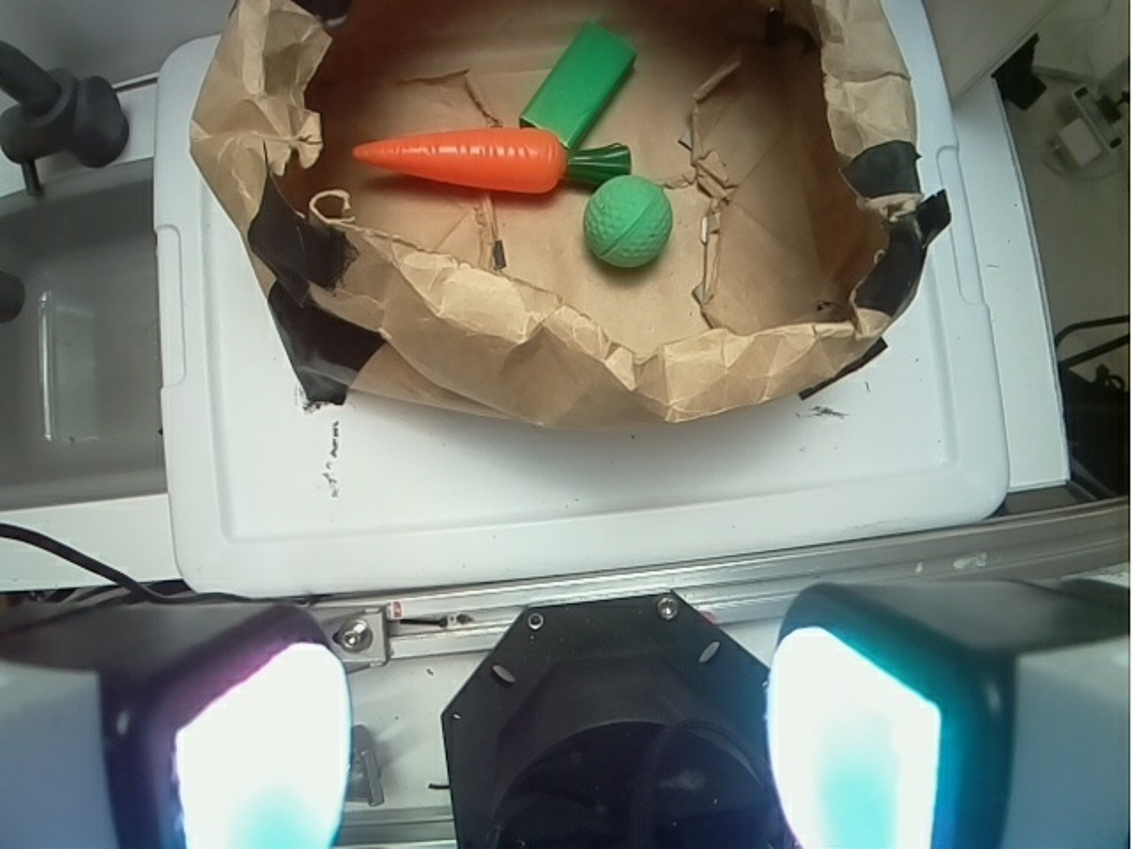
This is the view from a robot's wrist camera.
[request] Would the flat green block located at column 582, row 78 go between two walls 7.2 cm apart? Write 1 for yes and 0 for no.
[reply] 1
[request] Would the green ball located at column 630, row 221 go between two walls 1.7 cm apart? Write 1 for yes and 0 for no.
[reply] 0
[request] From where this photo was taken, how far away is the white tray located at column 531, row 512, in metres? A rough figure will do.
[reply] Its depth is about 0.28 m.
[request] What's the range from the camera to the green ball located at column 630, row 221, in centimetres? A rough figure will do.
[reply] Roughly 26 cm.
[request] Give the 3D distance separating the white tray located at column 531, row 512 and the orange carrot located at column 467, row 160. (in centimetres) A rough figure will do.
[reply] Close to 17 cm.
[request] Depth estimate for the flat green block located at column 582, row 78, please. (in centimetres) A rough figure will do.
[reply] 28 cm or so.
